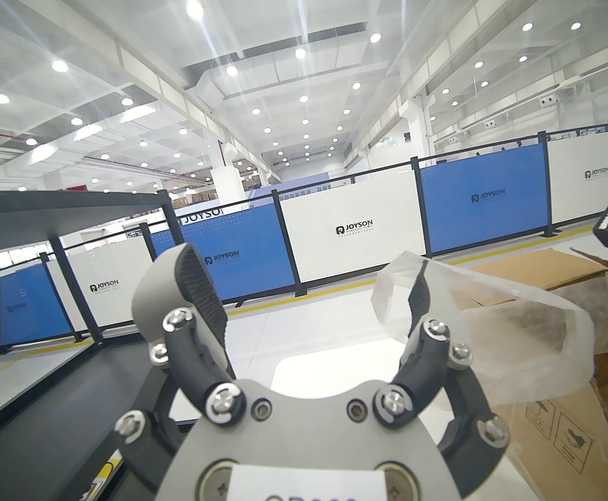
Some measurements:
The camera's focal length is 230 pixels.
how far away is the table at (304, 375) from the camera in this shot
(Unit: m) 0.53
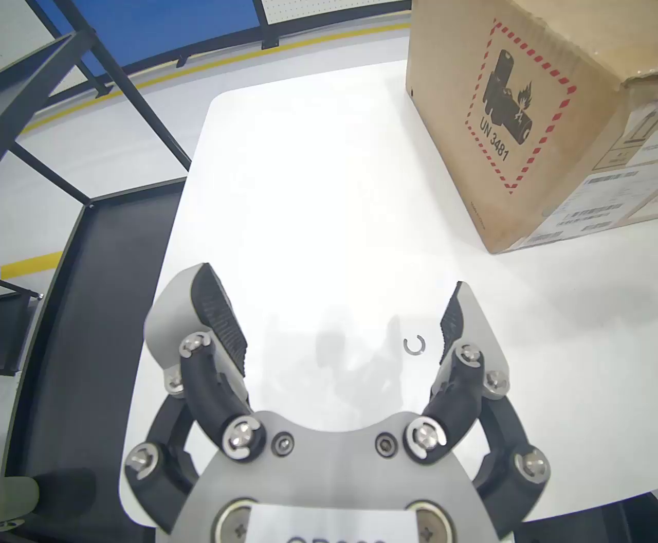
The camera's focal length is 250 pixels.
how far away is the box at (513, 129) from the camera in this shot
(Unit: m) 0.17
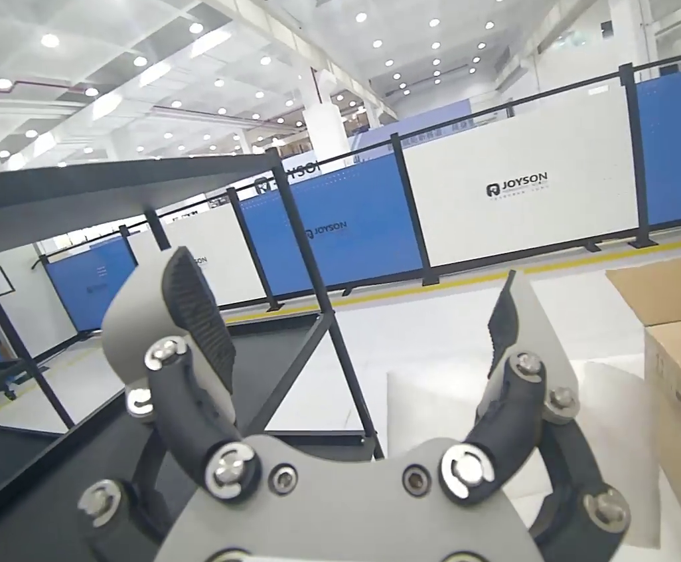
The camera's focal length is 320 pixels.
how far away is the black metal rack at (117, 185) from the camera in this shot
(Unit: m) 0.32
